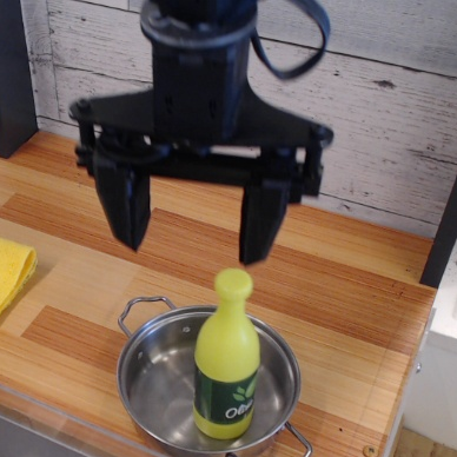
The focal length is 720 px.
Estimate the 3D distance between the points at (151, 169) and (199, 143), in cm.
3.3
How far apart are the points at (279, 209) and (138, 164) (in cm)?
6.1
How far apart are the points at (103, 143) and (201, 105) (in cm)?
5.0
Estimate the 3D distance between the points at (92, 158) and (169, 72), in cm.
6.1
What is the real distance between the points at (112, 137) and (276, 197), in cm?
7.0
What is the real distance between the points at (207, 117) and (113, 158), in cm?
4.5
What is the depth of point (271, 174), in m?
0.28
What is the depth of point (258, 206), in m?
0.28
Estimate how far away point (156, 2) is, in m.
0.24
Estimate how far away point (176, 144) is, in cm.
27.2
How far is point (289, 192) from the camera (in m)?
0.28
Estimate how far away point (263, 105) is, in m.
0.28
